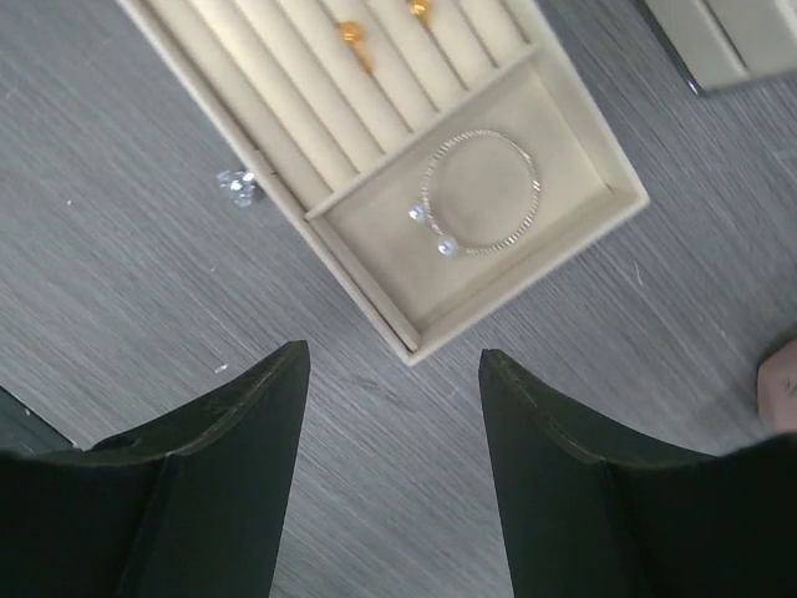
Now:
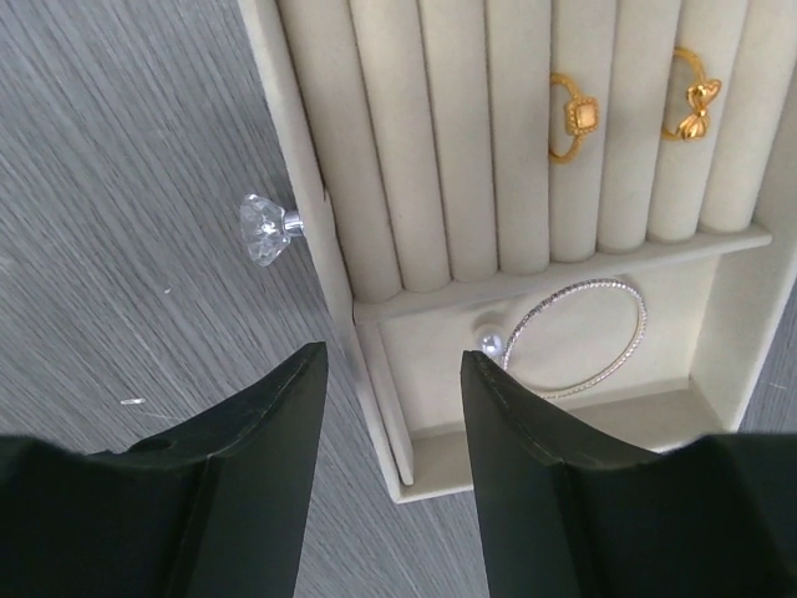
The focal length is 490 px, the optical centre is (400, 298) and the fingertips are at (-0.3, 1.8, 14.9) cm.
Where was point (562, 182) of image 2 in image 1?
[382, 79]
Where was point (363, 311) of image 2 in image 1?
[312, 214]
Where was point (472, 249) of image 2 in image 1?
[358, 147]
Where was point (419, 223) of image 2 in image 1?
[317, 145]
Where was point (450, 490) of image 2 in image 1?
[450, 336]
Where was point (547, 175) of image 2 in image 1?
[370, 79]
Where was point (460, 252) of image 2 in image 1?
[351, 152]
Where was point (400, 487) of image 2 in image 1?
[408, 354]
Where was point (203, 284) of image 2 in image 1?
[230, 256]
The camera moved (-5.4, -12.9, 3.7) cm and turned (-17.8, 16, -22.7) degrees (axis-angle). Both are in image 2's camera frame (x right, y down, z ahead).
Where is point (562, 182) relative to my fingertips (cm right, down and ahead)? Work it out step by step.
In image 1: (382, 79)
Lens distortion: small
Corrected for the turn = (382, 79) rotated by (17.8, -16, 22.7) degrees = (369, -165)
Parallax in y = -165 - 182 = -347 px
Pixels from centre = -165 - 298 = -463 px
Depth = (focal length * move down - pixels from centre * move ahead) / parallax = (490 * (-12.9) - (-463) * 3.7) / (-347) = (-6321 - (-1713.1)) / (-347) = -4607.9 / (-347) = 13.3 cm
Right of the camera = (x - centre x) * depth / focal length = (562 - 400) * 13.3 / 490 = 4.4 cm
Down from the camera = (y - centre y) * depth / focal length = (182 - 298) * 13.3 / 490 = -3.1 cm
Offset = (right, down, depth) - fingertips = (4.4, -3.1, 13.3) - (-0.3, 1.8, 14.9) = (4.7, -4.9, -1.6) cm
Would the fingertips close on that exact spot? no
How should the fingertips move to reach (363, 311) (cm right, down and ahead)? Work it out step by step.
In image 1: (312, 214)
Lens distortion: small
Corrected for the turn = (312, 214) rotated by (17.8, -16, 22.7) degrees = (225, -37)
Parallax in y = -37 - 311 = -348 px
Pixels from centre = -37 - 298 = -335 px
Depth = (focal length * move down - pixels from centre * move ahead) / parallax = (490 * (-12.9) - (-335) * 3.7) / (-348) = (-6321 - (-1239.5)) / (-348) = -5081.5 / (-348) = 14.6 cm
Right of the camera = (x - centre x) * depth / focal length = (363 - 400) * 14.6 / 490 = -1.1 cm
Down from the camera = (y - centre y) * depth / focal length = (311 - 298) * 14.6 / 490 = 0.4 cm
Offset = (right, down, depth) - fingertips = (-1.1, 0.4, 14.6) - (-0.3, 1.8, 14.9) = (-0.8, -1.4, -0.3) cm
Would the fingertips close on that exact spot? maybe
